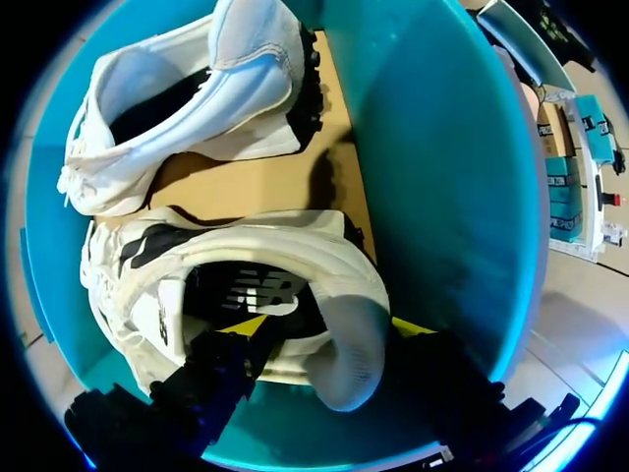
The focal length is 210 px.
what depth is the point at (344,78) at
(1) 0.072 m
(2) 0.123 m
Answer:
(2) 0.123 m
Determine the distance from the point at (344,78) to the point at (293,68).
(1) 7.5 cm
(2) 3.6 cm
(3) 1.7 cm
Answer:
(1) 7.5 cm
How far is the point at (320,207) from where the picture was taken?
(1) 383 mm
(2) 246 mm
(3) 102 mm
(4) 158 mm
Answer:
(4) 158 mm
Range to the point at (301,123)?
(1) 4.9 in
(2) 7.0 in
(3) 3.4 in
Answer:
(1) 4.9 in
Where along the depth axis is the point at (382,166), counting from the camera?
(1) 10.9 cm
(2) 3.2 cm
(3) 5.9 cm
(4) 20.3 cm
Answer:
(1) 10.9 cm
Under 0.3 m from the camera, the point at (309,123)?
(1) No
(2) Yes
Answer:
(2) Yes
